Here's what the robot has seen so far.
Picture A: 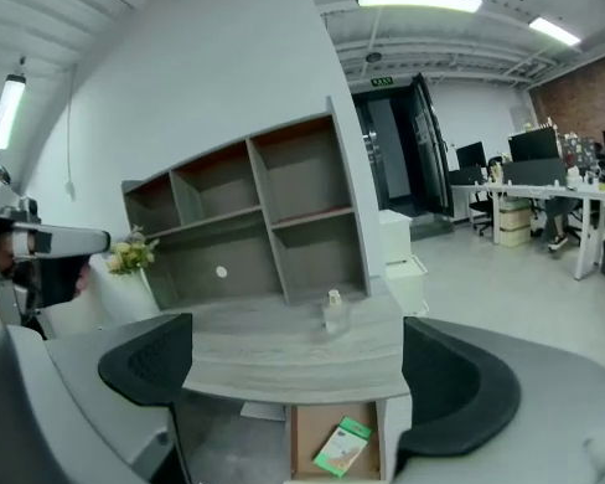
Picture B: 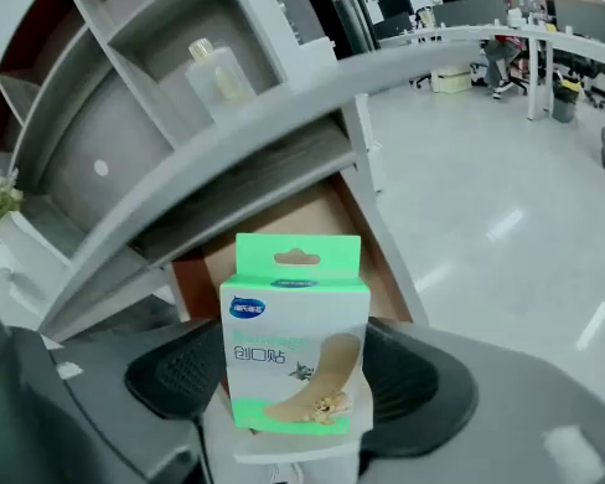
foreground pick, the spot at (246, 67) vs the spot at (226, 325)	The spot at (226, 325)
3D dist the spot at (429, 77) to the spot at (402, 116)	1.395 meters
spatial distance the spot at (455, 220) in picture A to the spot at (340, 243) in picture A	3.458 meters
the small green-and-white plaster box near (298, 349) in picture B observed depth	0.083 meters
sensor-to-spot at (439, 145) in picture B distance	1.112 meters
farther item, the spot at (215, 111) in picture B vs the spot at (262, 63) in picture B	The spot at (262, 63) in picture B
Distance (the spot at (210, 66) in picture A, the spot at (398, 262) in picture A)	1.373 meters
